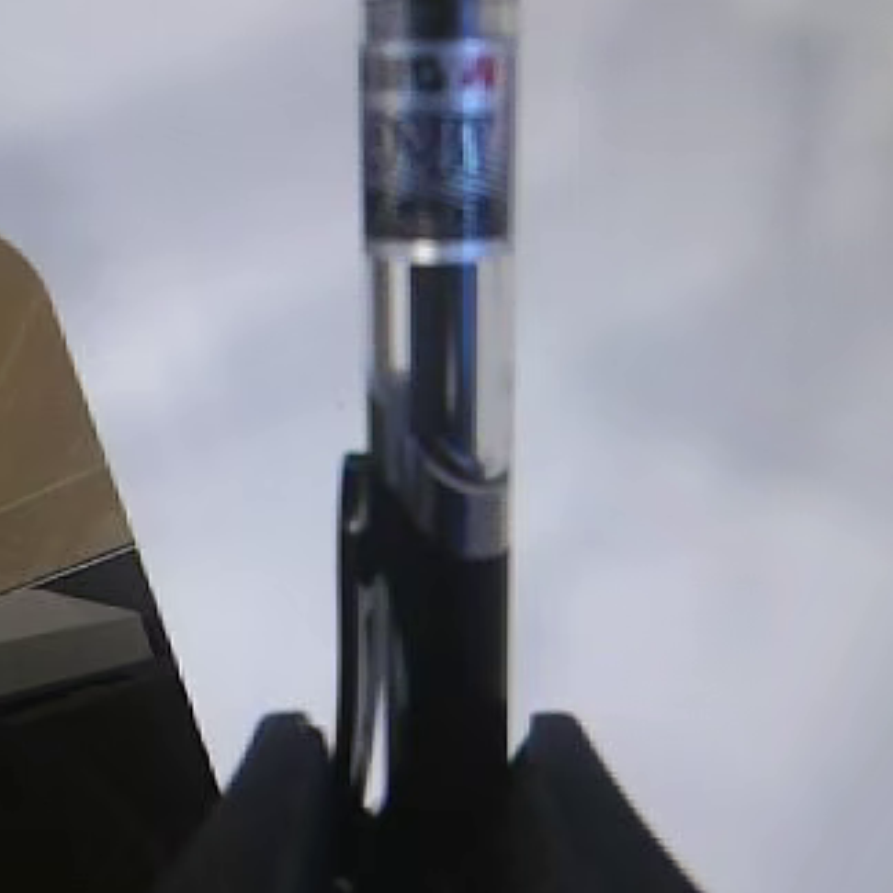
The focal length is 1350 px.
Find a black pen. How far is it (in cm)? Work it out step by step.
Position in the image: (445, 274)
Opposite edges: (342, 477), (510, 482)
Size in the image = √((510 - 342)² + (482 - 477)²) = 168 px
Actual size ≈ 1.3 cm
Distance from the camera = focal length × actual size / size in the image = 1350 × 1.3 / 168 = 10.4 cm
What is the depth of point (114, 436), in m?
0.42
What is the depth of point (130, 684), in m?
0.84
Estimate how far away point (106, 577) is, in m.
1.12
